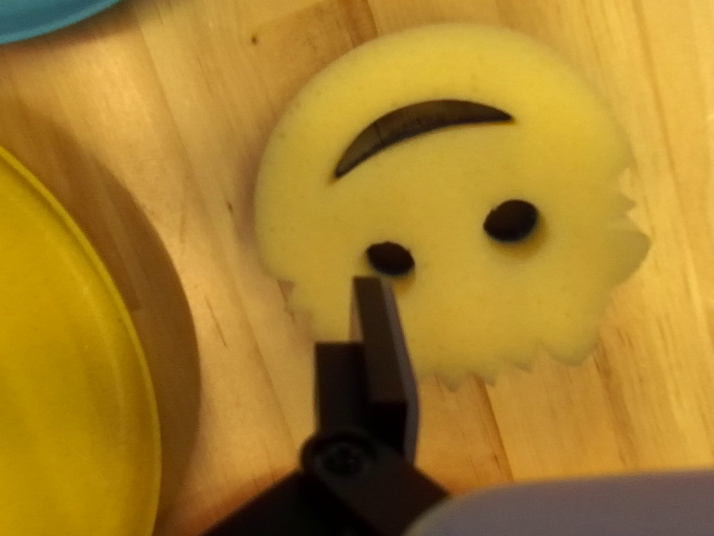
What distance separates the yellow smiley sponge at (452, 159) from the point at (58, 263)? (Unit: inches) Approx. 5.6in.
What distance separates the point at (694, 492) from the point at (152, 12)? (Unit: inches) Approx. 8.7in.
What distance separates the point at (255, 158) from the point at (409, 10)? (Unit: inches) Approx. 2.6in.
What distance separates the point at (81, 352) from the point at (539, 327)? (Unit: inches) Approx. 6.3in.
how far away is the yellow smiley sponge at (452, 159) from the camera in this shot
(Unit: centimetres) Approx. 21.1cm.
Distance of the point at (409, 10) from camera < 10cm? Nope.
